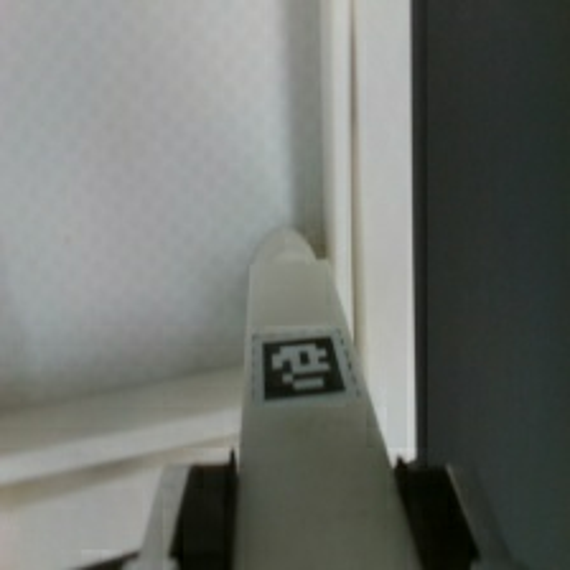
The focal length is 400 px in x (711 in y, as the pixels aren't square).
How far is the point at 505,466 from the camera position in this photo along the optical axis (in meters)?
0.221

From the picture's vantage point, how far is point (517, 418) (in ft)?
0.711

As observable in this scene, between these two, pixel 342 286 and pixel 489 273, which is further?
pixel 489 273

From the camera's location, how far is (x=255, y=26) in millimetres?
168

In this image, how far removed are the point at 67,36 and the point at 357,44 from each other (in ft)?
0.376

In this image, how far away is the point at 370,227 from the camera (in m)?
0.161

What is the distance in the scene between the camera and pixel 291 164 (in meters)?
0.179

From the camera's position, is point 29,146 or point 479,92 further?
point 479,92

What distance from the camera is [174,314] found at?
0.183m

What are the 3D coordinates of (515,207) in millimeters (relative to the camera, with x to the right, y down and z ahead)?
(110, -20, 197)

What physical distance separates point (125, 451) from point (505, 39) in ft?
0.638

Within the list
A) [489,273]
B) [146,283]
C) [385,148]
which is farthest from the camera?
[489,273]

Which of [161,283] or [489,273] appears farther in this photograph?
[489,273]

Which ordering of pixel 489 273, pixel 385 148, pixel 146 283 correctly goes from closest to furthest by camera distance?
pixel 385 148, pixel 146 283, pixel 489 273

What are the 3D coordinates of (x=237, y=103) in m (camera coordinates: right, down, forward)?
(-0.022, -0.043, 0.172)

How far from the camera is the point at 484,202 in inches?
7.67

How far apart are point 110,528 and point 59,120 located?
0.317 feet

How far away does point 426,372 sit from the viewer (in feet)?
0.675

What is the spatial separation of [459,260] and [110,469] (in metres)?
0.168

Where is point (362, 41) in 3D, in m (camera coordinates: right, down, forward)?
(0.027, -0.050, 0.149)

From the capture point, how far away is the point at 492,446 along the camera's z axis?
21.7 cm

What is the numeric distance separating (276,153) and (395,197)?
0.053m

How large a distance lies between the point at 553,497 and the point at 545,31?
0.145 m
